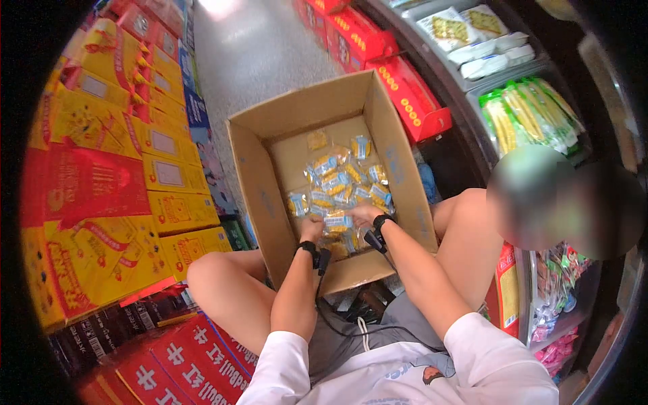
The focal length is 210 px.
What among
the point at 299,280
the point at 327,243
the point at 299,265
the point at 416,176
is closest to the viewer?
the point at 299,280

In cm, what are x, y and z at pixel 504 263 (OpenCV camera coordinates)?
(42.1, 13.3, 37.8)

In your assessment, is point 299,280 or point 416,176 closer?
point 299,280

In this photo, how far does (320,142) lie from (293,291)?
0.588 metres

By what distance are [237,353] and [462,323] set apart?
19.21 inches

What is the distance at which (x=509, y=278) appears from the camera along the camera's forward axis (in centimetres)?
37.3

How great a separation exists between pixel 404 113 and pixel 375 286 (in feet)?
2.063

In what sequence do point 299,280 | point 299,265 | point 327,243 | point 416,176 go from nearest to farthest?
point 299,280, point 299,265, point 416,176, point 327,243

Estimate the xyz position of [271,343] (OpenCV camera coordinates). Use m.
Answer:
(-0.101, 0.207, 0.261)

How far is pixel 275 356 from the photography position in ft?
0.757

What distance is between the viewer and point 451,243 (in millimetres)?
314

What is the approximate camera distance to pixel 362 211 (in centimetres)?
57.2

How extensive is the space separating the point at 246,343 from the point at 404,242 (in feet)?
1.188

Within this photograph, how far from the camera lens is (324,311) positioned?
1.480 feet

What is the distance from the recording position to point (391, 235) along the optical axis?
43.7 centimetres

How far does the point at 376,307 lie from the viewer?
521 millimetres

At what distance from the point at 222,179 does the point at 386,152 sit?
661mm

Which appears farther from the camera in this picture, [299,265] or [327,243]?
[327,243]

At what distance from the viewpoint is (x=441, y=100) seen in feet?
1.606

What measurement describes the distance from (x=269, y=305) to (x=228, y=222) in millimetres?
500

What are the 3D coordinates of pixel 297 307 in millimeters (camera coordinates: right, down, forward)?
(-68, 169, 327)

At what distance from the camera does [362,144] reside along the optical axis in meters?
0.766
